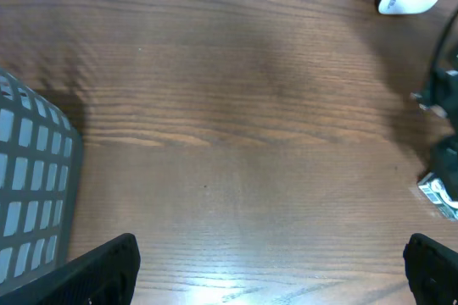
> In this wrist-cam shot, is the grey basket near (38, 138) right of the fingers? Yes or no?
No
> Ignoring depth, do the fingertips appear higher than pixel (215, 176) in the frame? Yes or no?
No
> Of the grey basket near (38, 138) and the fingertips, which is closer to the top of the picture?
The grey basket near (38, 138)
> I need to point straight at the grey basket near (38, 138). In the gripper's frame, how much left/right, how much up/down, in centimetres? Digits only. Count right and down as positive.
-21.0, 2.5
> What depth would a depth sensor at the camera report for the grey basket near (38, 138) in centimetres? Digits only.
24.8
